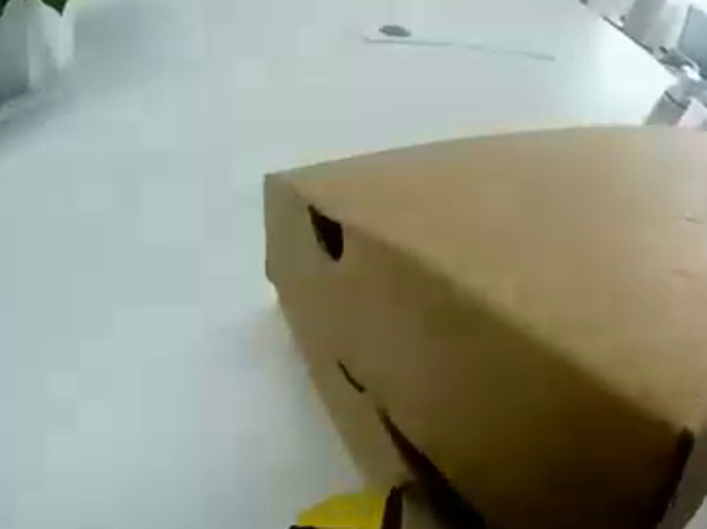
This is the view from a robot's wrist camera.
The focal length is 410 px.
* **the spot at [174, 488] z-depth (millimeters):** 163
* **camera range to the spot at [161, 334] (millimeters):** 208
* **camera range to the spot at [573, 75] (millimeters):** 479
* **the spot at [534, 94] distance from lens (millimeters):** 413
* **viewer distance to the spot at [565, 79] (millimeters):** 463
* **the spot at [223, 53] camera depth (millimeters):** 391
